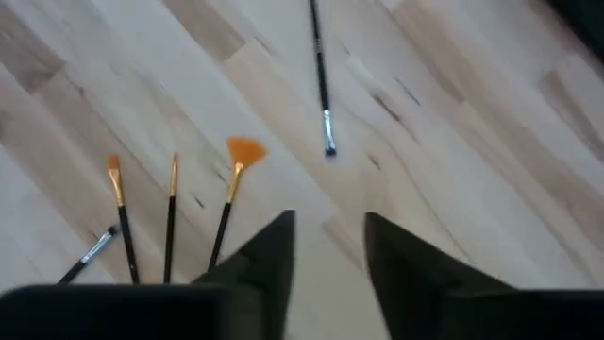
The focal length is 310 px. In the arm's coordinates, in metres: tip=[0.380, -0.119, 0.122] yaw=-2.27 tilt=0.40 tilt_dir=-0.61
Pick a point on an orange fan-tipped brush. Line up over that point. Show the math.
Orange fan-tipped brush: pixel (232, 193)
Going straight down, the gripper lands at: (322, 202)
Gap right in the image: about -0.071 m
Gap up in the image: about 0.007 m
Image right, in the arm's axes = (cos(yaw), sin(yaw)) = (cos(-2.27), sin(-2.27)) = (-0.644, -0.765)
Image up, in the arm's axes = (-sin(yaw), cos(yaw)) = (0.765, -0.644)
Move = gap right * image right + gap up * image up = -0.071 * (-0.644, -0.765) + 0.007 * (0.765, -0.644) = (0.051, 0.050) m
Goal = tip + move = (0.380, -0.119) + (0.051, 0.050) = (0.431, -0.069) m
Distance to move = sqrt(0.051^2 + 0.050^2) = 0.071 m
Lined up already (within 0.02 m)? 0.071 >= 0.02, so no
